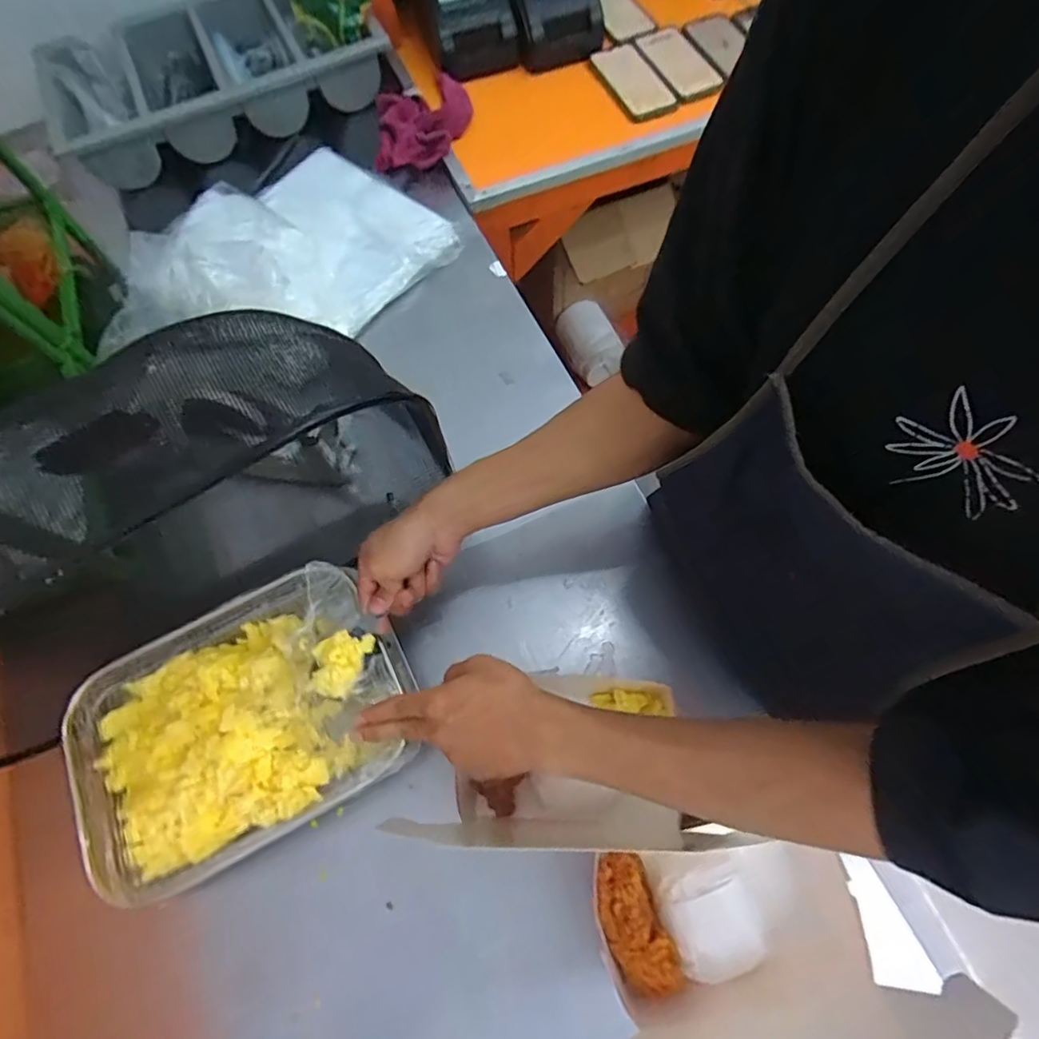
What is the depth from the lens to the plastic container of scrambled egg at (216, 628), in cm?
51.3
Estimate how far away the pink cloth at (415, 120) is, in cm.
83.4
